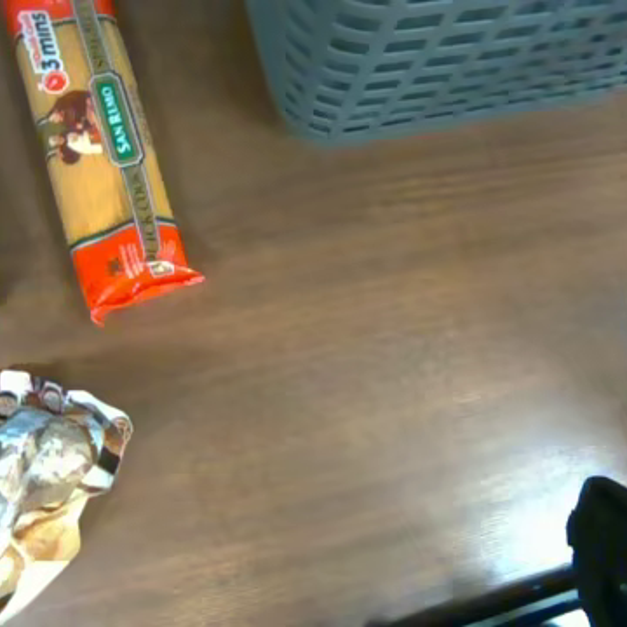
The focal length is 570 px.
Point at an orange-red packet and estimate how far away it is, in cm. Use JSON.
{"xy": [70, 53], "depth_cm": 44.0}
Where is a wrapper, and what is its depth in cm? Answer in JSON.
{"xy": [44, 467], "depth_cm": 36.4}
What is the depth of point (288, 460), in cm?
43.5
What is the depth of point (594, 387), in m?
0.476
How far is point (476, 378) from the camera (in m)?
0.465
